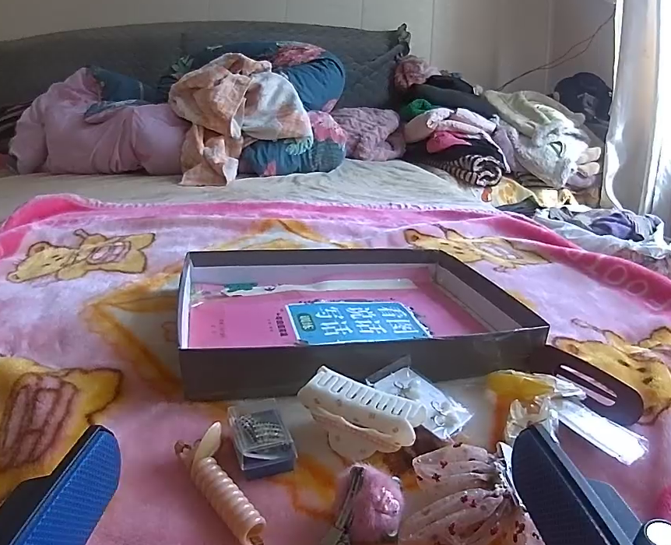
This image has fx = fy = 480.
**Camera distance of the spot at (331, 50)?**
~2.11 meters

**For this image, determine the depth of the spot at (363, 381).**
~0.34 meters

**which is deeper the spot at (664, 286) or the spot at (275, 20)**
The spot at (275, 20)

